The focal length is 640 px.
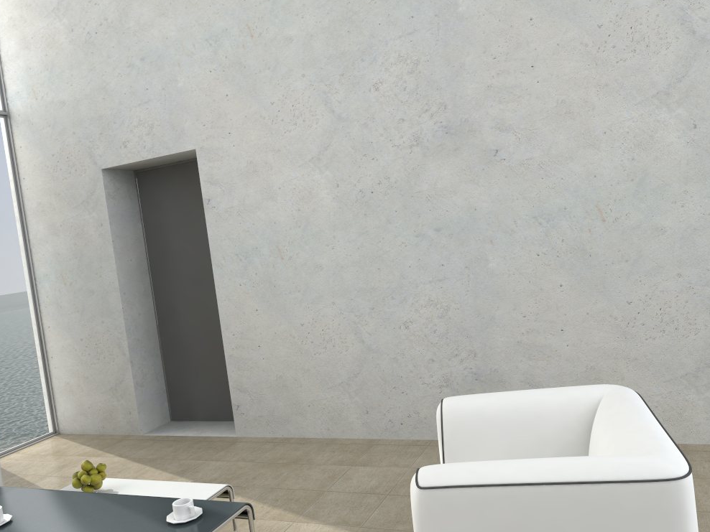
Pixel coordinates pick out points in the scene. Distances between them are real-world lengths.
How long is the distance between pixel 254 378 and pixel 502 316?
182cm

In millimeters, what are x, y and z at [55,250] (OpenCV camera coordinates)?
(-2436, -129, 5168)

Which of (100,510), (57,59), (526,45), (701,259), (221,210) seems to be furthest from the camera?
(57,59)

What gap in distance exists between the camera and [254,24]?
4246 millimetres

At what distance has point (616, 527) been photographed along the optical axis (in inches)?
61.2

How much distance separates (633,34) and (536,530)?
277 cm

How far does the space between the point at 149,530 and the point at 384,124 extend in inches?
104

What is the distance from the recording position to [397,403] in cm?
411

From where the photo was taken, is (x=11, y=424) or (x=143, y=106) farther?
(x=11, y=424)

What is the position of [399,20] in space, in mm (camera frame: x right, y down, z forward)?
(267, -1483, 3853)

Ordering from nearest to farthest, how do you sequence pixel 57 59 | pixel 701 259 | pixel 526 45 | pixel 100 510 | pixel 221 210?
1. pixel 100 510
2. pixel 701 259
3. pixel 526 45
4. pixel 221 210
5. pixel 57 59

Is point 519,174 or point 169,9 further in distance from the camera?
point 169,9

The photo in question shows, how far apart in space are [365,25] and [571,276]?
1.96 meters

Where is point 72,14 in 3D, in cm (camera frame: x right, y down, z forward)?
(-215, -192, 485)

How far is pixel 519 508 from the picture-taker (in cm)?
161

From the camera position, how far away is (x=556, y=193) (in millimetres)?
3595

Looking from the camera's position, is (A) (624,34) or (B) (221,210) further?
(B) (221,210)

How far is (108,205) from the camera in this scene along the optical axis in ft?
16.1

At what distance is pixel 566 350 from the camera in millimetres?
3655

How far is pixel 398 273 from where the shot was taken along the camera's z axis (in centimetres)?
401

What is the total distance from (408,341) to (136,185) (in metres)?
2.69

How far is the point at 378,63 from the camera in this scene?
393 cm

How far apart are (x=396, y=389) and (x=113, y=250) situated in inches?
97.1
